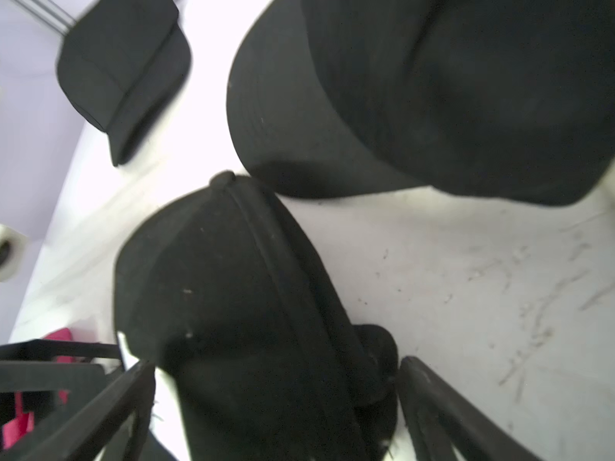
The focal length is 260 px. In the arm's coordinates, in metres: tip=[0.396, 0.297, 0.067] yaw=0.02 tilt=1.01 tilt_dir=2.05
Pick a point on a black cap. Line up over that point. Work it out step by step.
Black cap: pixel (125, 55)
Going straight down, the gripper lands at: (275, 372)
Error right in the image ≈ -0.214 m
Error up in the image ≈ 0.309 m
Image right, in the arm's axes = (cos(yaw), sin(yaw)) = (cos(0.02), sin(0.02)) = (1.000, 0.020)
Image up, in the arm's axes = (-sin(yaw), cos(yaw)) = (-0.020, 1.000)
Move = error right * image right + error up * image up = -0.214 * (1.000, 0.020) + 0.309 * (-0.020, 1.000) = (-0.220, 0.305) m
New position = tip + move = (0.396, 0.297) + (-0.220, 0.305) = (0.176, 0.602) m
Length of the move = sqrt((-0.220)^2 + 0.305^2) = 0.376 m
Lined up before the move (within 0.02 m)? 0.376 >= 0.02, so no
